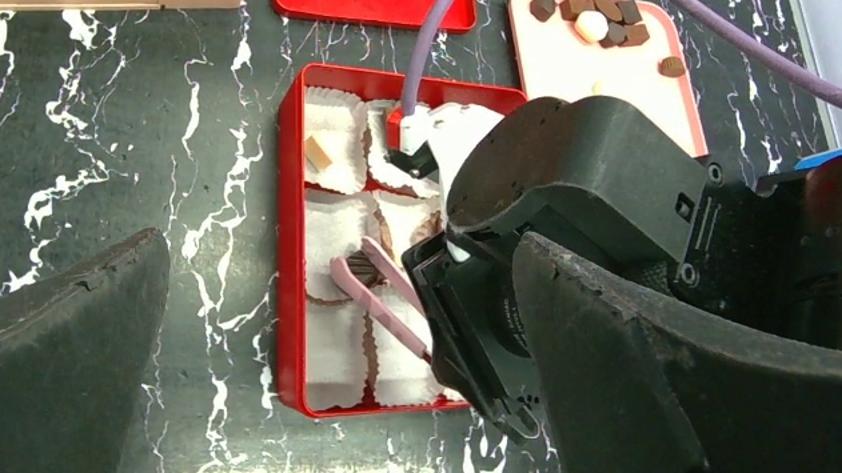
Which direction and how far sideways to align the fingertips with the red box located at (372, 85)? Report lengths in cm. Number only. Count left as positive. -2.2
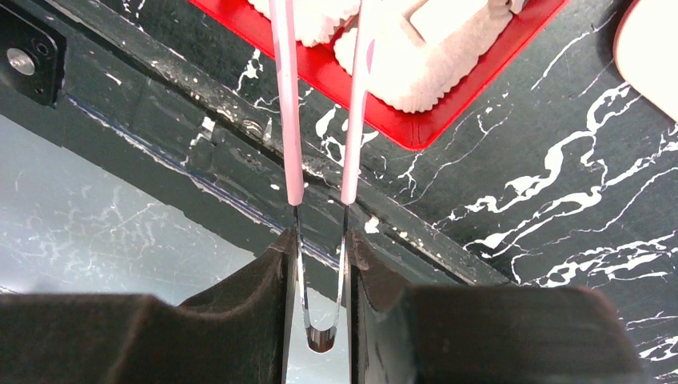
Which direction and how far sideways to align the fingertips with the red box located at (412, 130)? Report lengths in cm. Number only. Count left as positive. -5.4
